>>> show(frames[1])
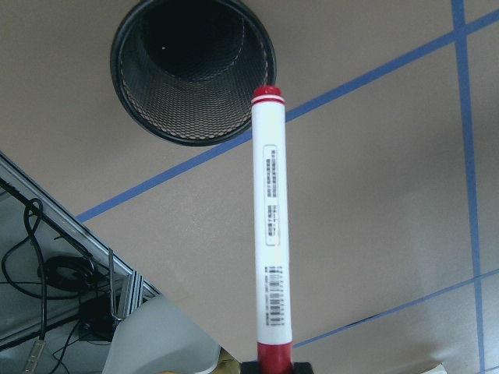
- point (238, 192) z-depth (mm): 397
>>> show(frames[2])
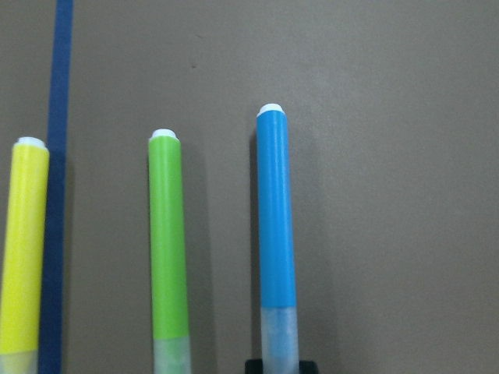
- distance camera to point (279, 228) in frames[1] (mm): 151
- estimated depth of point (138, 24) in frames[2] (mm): 210
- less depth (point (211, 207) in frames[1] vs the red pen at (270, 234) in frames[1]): red pen at (270, 234) in frames[1]
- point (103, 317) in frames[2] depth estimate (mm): 166
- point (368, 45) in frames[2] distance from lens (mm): 213
